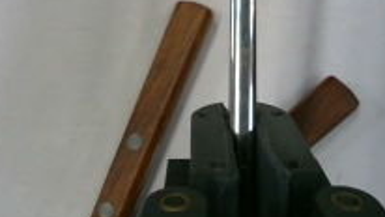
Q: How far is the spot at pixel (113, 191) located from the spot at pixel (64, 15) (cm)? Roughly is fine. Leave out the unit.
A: 8
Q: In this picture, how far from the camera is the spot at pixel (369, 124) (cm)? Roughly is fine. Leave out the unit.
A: 16
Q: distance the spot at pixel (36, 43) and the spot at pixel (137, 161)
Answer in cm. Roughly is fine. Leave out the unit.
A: 7
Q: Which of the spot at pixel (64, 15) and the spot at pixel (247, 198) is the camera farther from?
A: spot at pixel (64, 15)
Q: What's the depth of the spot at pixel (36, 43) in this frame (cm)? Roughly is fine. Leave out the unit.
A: 18
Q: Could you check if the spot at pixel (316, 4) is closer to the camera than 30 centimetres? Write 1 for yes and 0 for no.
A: 1
